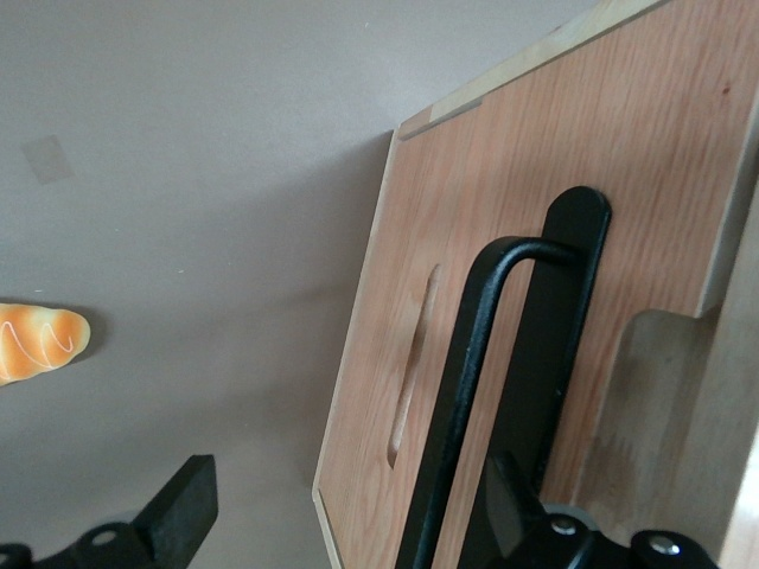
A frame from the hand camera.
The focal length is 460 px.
closest to fingertips? the roll at pixel 36,341 / the handle at pixel 467,356
the handle

